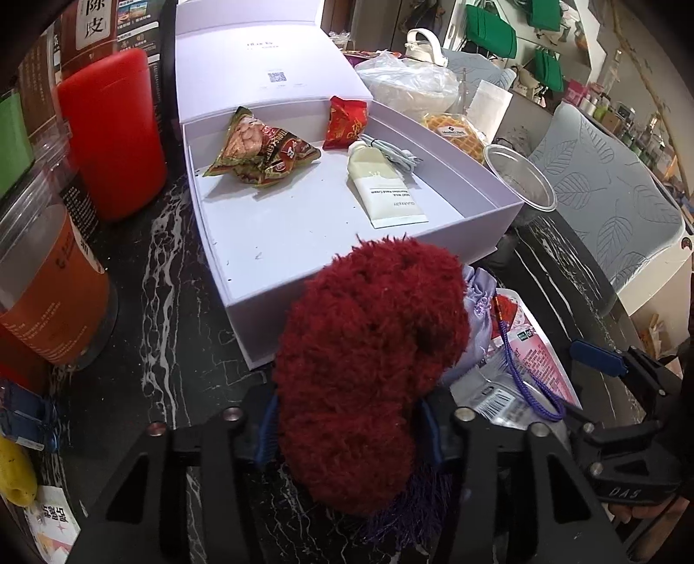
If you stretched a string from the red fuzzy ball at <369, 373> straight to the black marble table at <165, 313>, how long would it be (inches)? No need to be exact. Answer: Approximately 5 inches.
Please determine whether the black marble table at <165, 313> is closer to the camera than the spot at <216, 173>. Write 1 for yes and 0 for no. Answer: 1
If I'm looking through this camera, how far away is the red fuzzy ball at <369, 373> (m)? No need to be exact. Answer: Approximately 0.07 meters.
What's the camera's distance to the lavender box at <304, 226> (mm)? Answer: Approximately 190 millimeters.
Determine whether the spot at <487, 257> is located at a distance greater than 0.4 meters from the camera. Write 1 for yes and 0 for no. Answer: 0
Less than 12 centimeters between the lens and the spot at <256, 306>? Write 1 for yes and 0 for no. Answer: 1
